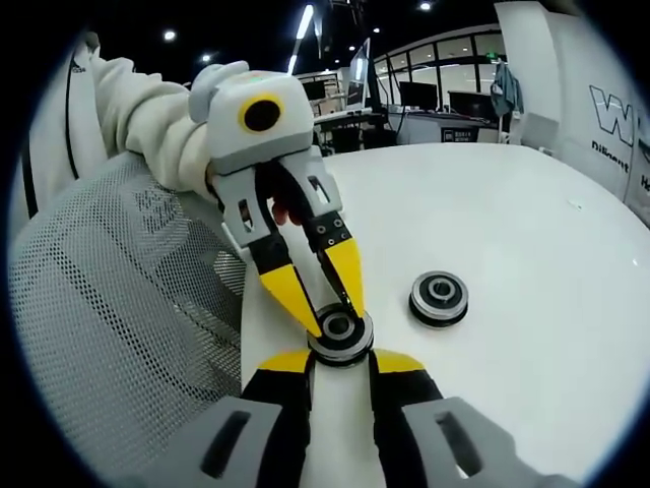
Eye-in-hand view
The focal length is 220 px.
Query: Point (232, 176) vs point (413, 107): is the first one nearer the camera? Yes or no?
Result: Yes
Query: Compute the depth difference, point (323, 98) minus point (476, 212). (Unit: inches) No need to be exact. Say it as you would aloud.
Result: One hundred six inches
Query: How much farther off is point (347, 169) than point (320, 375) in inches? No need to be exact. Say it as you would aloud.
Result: Twelve inches
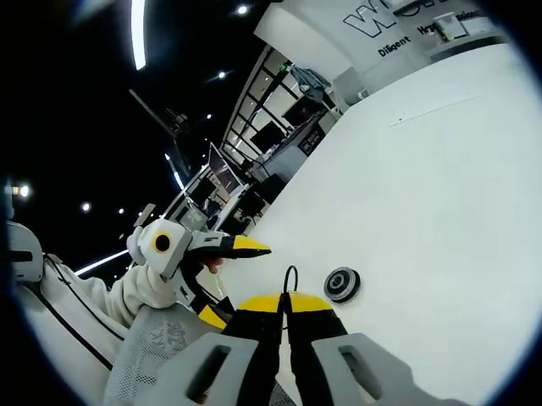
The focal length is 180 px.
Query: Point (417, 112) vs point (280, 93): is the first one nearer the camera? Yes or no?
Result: Yes
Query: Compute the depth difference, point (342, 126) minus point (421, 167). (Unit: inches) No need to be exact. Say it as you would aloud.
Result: Twenty-two inches
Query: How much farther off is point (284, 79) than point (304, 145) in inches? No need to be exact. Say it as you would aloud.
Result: Thirty-four inches
